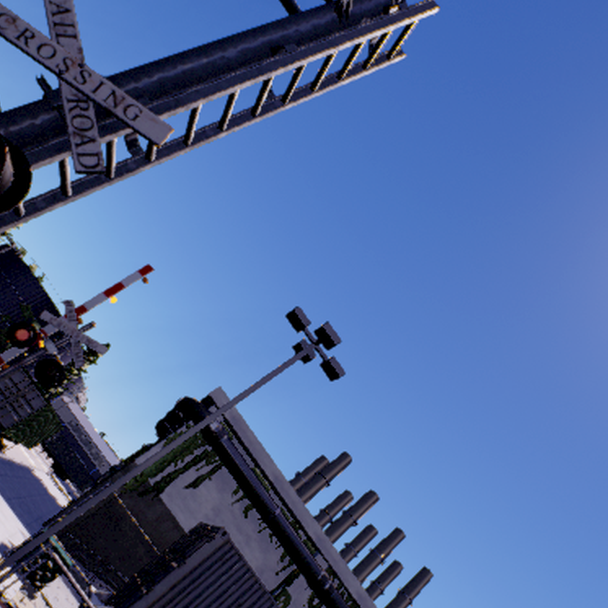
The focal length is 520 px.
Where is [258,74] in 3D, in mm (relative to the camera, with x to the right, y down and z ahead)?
(-472, -2292, 5692)

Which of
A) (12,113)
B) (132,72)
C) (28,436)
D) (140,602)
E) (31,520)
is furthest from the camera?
(28,436)

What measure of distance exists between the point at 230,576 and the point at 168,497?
1786 cm

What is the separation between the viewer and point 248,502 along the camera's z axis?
2727 centimetres

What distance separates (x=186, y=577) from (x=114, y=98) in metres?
8.37

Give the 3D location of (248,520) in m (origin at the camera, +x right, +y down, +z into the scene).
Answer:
(-3.04, 11.85, 26.94)

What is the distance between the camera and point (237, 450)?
26584mm

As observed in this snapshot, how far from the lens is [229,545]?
9.83 meters

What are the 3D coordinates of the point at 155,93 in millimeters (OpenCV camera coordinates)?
(-1469, -2020, 5470)

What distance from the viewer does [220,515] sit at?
2652 centimetres

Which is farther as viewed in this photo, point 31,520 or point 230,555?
point 31,520

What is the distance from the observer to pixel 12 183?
4.14 m

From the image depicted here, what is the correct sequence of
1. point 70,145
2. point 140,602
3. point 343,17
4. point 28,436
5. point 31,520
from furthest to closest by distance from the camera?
point 28,436, point 31,520, point 140,602, point 343,17, point 70,145

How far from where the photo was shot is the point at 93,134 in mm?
4617

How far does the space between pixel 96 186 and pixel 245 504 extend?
2490 centimetres

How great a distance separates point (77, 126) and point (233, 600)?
28.8 ft

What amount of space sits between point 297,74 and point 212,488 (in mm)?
24559

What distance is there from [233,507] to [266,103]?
967 inches

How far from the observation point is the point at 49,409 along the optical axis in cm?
2652

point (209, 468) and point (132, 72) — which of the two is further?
point (209, 468)

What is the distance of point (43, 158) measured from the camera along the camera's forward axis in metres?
4.54

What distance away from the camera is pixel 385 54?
7638 millimetres

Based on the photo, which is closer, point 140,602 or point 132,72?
point 132,72
